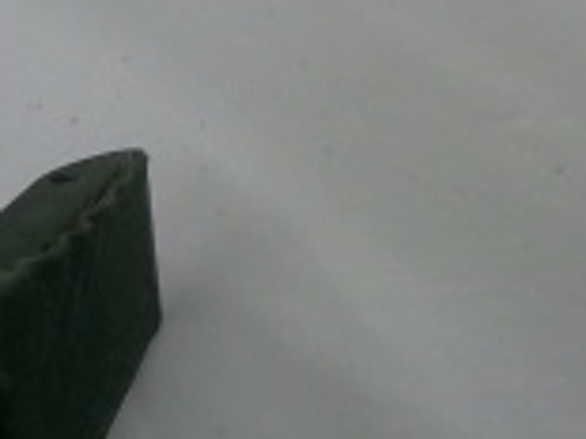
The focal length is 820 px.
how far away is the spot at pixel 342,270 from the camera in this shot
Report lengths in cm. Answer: 11.0 centimetres
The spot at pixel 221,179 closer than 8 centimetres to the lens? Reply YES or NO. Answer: NO
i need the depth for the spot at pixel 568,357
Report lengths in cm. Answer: 10.2 centimetres
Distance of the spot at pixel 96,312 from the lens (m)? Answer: 0.081 metres
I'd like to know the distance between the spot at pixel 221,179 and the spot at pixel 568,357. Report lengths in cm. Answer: 5.2 centimetres
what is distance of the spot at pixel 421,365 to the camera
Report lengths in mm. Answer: 104 millimetres
